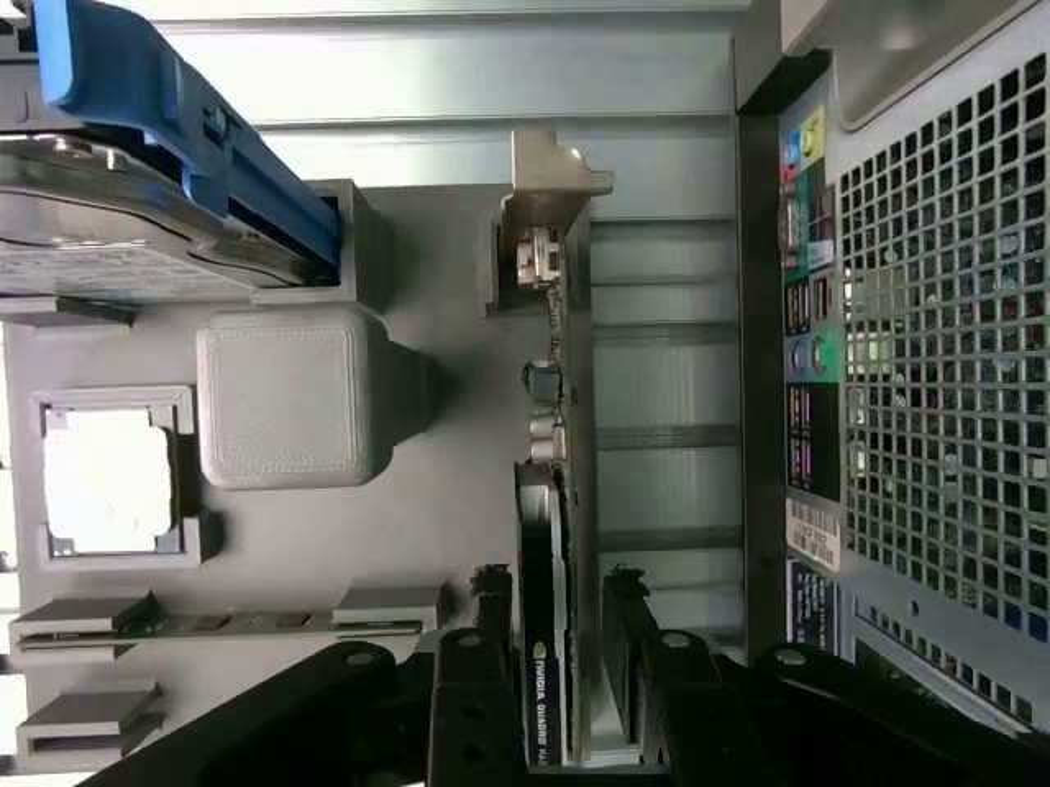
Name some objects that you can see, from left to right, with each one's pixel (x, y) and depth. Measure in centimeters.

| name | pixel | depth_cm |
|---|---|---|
| hard drive | [127, 177] | 10.4 |
| gray plastic box | [291, 397] | 10.1 |

